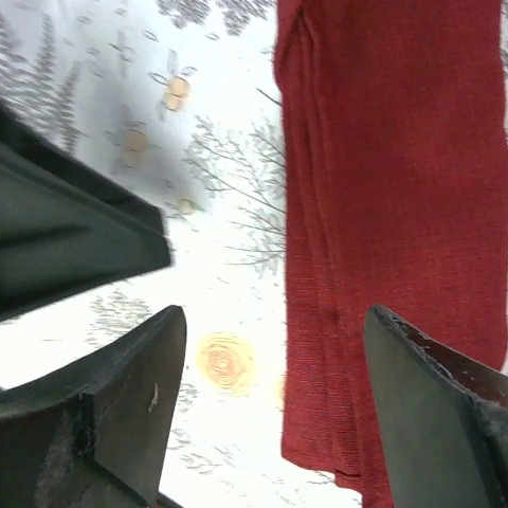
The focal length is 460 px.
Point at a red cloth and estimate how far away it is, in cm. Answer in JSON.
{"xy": [388, 66], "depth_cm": 17.7}
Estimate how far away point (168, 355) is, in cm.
12.9
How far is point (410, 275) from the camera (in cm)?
19.1
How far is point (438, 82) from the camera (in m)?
0.176
